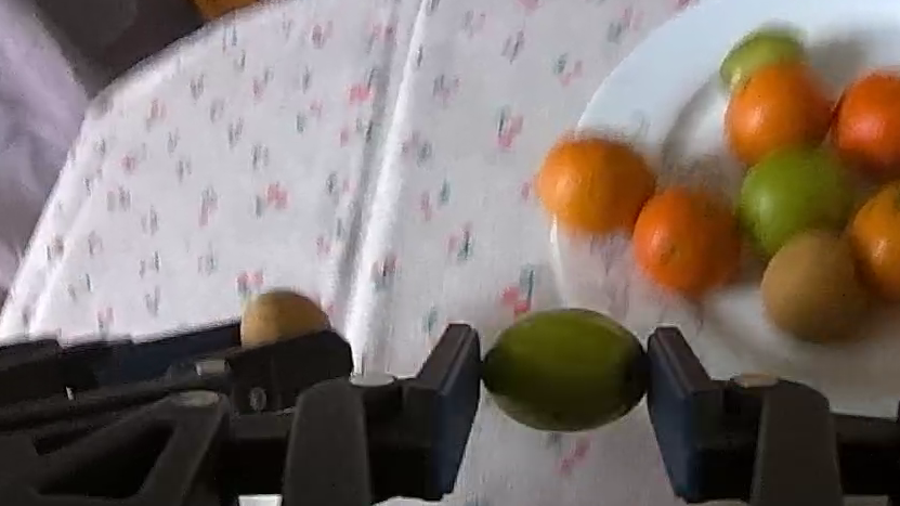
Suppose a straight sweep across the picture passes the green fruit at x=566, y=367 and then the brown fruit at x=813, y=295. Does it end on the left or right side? Right.
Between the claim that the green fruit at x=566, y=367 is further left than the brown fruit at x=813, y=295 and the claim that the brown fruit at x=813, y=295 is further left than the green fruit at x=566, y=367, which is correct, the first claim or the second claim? The first claim.
